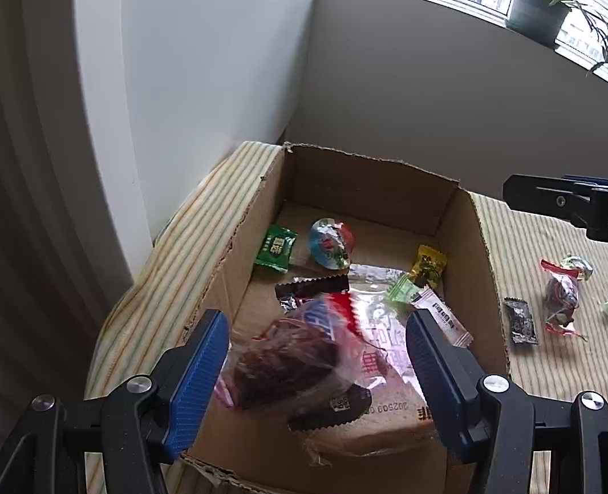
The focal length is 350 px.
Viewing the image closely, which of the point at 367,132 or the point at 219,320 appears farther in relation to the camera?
the point at 367,132

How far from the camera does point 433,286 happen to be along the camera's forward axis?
26.9 cm

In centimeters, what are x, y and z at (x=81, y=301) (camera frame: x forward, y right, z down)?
(27.3, -20.4, 5.3)

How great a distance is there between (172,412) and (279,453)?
0.439 feet

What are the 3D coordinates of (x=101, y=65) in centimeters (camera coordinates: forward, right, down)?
(13.0, -9.7, -8.4)

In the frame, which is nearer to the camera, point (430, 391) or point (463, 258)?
point (430, 391)

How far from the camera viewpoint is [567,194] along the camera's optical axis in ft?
0.408

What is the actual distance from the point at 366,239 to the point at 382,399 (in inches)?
6.62

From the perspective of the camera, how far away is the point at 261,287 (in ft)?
0.850

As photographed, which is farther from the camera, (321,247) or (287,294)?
(321,247)

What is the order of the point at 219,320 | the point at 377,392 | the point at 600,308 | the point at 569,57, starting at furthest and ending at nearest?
the point at 569,57, the point at 600,308, the point at 377,392, the point at 219,320

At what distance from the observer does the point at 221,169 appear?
0.356m

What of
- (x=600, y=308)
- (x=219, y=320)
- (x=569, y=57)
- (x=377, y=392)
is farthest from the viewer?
(x=569, y=57)

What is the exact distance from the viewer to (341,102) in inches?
29.72

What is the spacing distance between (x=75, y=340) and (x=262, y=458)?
28.8cm

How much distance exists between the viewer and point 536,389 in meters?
0.218

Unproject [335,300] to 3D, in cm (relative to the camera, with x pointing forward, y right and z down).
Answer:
(18.2, 1.6, 2.8)

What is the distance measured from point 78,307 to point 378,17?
2.373 ft

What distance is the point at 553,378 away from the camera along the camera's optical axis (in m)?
0.225

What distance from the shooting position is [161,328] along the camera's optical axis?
21.7 centimetres

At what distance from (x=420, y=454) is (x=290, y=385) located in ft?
0.358

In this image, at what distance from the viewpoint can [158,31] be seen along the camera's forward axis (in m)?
0.175

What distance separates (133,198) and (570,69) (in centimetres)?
88.2
